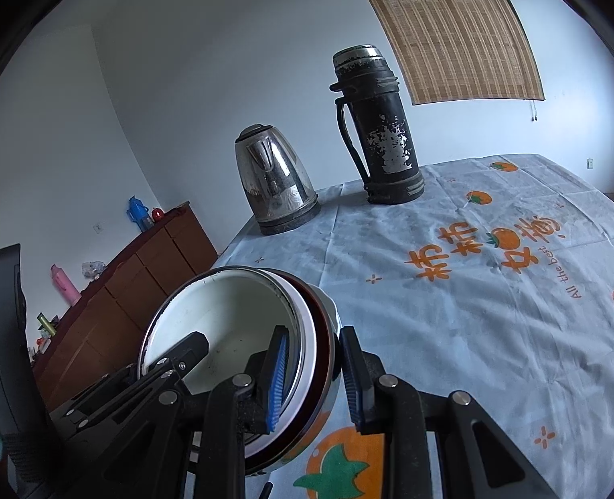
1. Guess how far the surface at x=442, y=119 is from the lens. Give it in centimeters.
136.8 centimeters
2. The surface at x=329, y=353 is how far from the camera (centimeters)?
10.0 centimeters
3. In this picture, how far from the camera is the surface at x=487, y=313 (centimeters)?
20.0 centimeters
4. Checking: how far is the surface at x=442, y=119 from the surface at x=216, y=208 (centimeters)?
207.3 centimeters
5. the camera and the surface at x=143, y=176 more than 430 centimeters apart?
No
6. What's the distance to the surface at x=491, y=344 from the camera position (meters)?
0.171 meters
